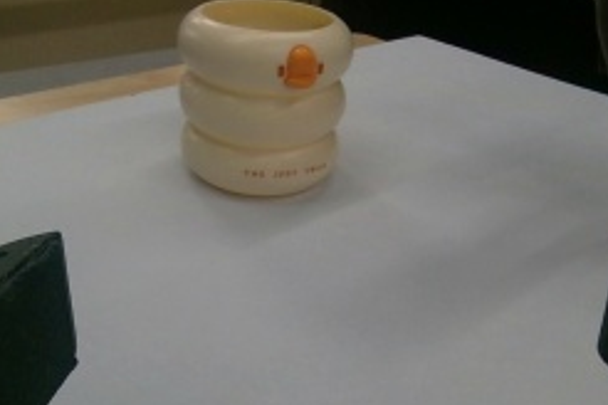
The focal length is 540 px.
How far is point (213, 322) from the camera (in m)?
0.249
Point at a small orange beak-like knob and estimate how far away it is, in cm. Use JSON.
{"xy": [302, 67], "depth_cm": 28.1}
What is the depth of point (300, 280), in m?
0.277
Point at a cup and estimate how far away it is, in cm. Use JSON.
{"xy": [263, 45], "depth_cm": 27.8}
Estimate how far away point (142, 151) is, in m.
0.379
